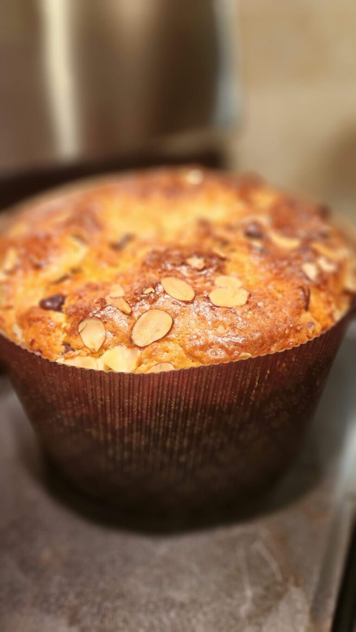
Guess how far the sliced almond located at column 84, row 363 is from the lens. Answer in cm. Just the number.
34.8

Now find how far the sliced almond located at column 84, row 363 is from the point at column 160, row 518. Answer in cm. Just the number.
10.5

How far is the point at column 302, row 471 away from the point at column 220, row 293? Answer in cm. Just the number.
12.6

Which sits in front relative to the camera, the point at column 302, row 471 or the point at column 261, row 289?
point at column 261, row 289

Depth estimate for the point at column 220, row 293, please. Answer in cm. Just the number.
36.0

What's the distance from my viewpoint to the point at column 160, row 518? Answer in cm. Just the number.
40.6

